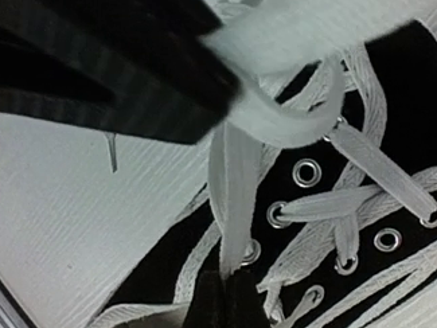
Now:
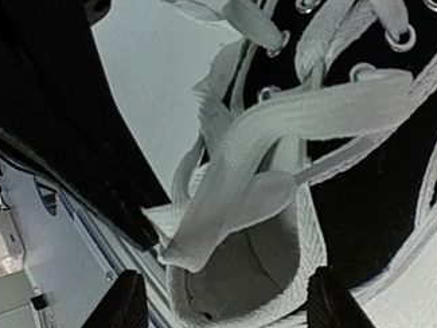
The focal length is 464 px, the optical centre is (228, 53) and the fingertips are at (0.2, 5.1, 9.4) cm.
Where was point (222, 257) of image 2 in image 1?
out of view
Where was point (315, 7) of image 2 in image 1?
[285, 224]
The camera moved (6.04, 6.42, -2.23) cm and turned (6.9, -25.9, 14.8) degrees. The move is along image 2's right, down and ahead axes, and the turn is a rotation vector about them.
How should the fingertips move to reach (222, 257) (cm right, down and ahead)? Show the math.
Same point in image 1: out of view, so can't triangulate
Estimated depth ~ 17.8 cm
Right of the camera ~ -0.2 cm
Down from the camera ~ 8.4 cm
Offset = (right, down, depth) - fingertips = (-0.2, 8.4, 17.8) - (0.2, 5.1, 9.4) = (-0.4, 3.3, 8.4) cm
If I closed now, would that point be between the fingertips? no
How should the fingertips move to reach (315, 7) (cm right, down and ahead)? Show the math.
Same point in image 1: (285, 224)
Lens distortion: large, but it has little effect on this depth
Corrected for the turn = (285, 224) rotated by (-6.9, 25.9, -14.8) degrees = (605, 278)
Shift in x = 605 - 315 = 290 px
Pixels from centre = 605 - 228 = 377 px
Depth = (focal length * move right - pixels from centre * move ahead) / shift = (464 * 6.04 - 377 * (-2.23)) / 290 = (2802.56 - (-840.71)) / 290 = 3643.27 / 290 = 12.6 cm
Right of the camera = (x - centre x) * depth / focal length = (315 - 228) * 12.6 / 464 = 2.4 cm
Down from the camera = (y - centre y) * depth / focal length = (7 - 53) * 12.6 / 464 = -1.2 cm
Offset = (right, down, depth) - fingertips = (2.4, -1.2, 12.6) - (0.2, 5.1, 9.4) = (2.2, -6.3, 3.2) cm
If I closed now, would that point be between the fingertips? no
